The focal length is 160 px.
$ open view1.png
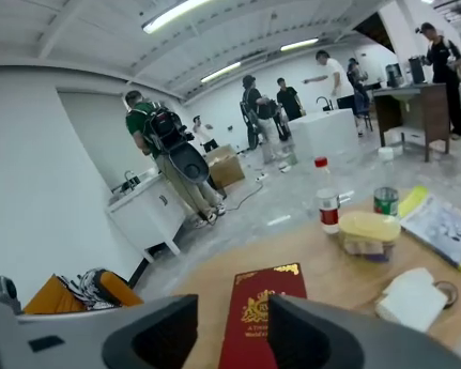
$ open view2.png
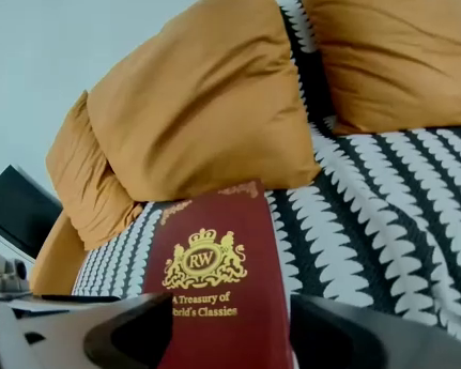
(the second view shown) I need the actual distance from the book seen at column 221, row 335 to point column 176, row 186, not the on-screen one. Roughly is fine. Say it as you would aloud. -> twenty-three centimetres
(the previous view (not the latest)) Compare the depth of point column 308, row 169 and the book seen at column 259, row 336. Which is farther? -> point column 308, row 169
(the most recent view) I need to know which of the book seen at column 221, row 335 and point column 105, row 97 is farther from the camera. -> point column 105, row 97
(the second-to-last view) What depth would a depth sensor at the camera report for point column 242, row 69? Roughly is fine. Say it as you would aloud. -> four hundred fifty-two centimetres
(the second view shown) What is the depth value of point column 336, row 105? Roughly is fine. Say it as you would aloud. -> twenty-four centimetres
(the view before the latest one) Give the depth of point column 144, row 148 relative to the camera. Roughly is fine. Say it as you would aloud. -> one hundred fifty centimetres
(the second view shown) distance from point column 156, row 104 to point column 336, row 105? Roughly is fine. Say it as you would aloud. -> twenty-nine centimetres
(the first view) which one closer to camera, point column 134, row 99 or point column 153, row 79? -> point column 134, row 99
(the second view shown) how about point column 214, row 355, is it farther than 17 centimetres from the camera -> nope
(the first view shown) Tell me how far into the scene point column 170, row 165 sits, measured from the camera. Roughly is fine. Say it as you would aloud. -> one hundred sixty centimetres
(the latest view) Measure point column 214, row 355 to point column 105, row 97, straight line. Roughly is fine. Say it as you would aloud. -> forty-three centimetres
